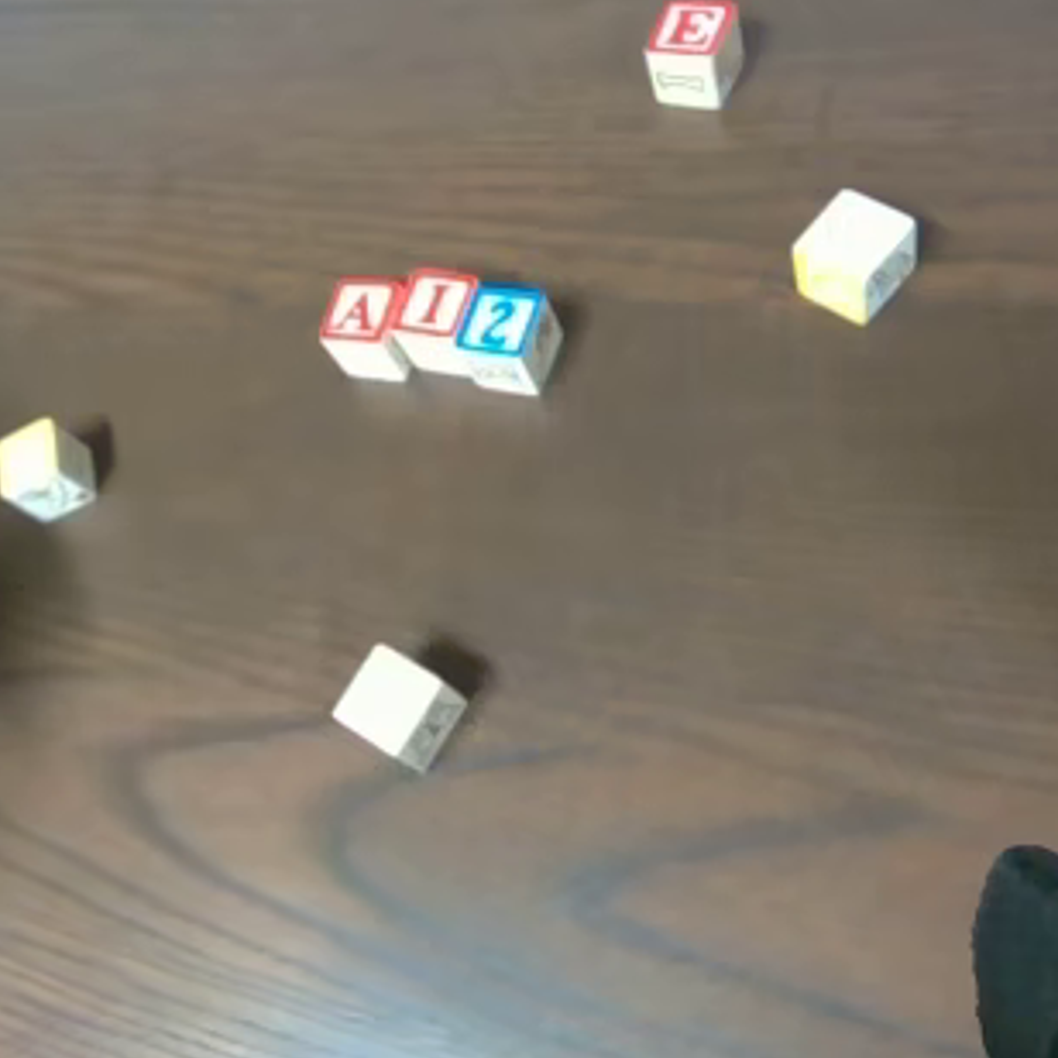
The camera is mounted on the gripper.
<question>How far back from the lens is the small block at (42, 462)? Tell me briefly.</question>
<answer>I'd estimate 19.2 inches.</answer>
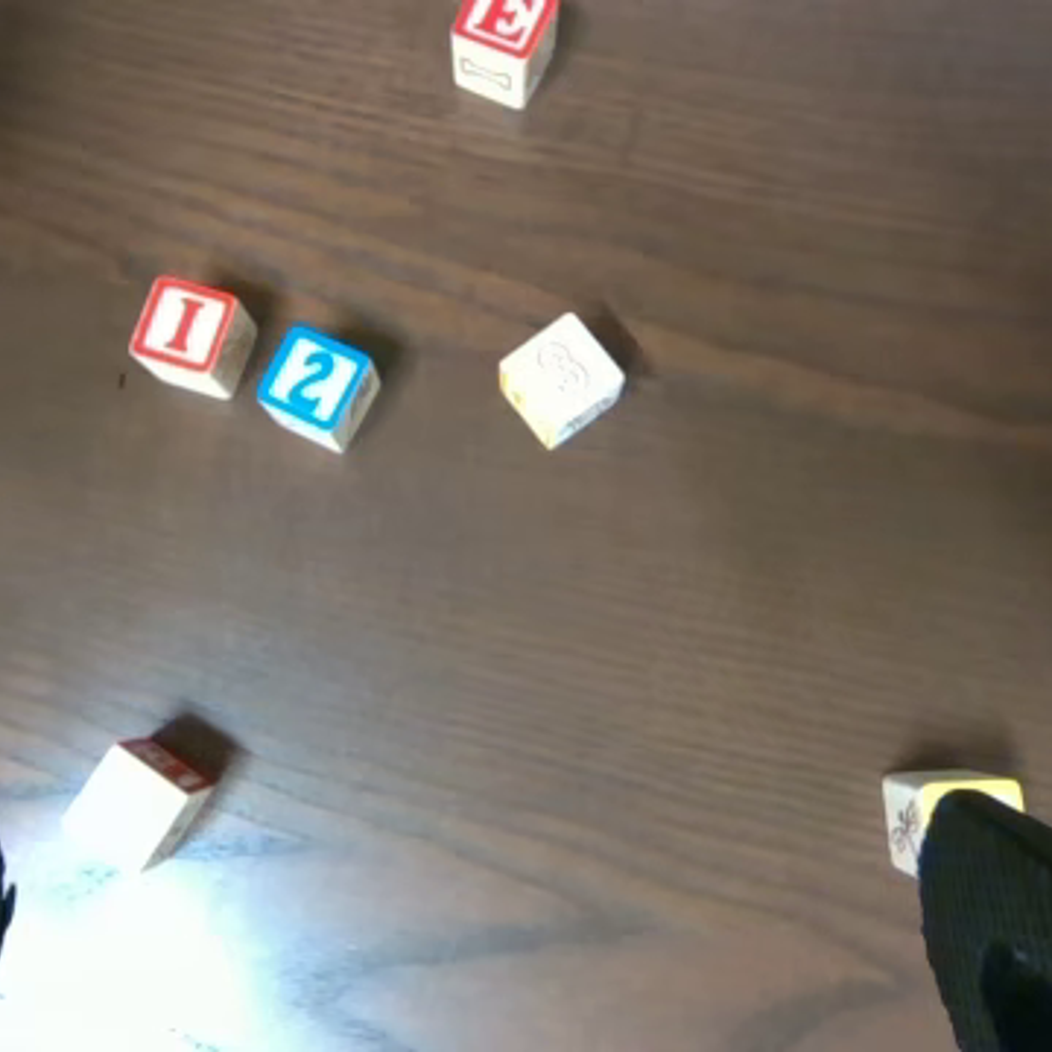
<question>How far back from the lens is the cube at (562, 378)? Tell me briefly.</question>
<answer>I'd estimate 12.3 inches.</answer>
